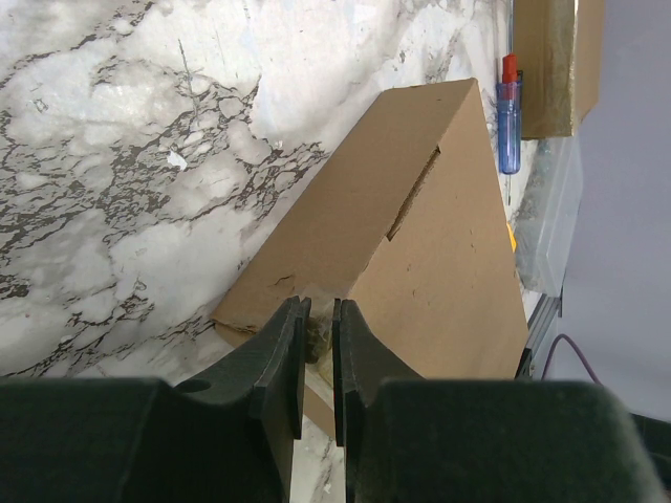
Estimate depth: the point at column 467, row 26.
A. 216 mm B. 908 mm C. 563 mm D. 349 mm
D.
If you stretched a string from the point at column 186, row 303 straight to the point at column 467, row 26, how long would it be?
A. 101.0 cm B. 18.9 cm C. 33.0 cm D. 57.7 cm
C.
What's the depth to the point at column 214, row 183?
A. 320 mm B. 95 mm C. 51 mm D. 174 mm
D.
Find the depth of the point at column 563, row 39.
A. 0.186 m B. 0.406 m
B.
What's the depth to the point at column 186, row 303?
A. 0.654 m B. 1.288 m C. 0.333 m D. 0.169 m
D.
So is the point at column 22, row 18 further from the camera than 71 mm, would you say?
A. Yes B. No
A.
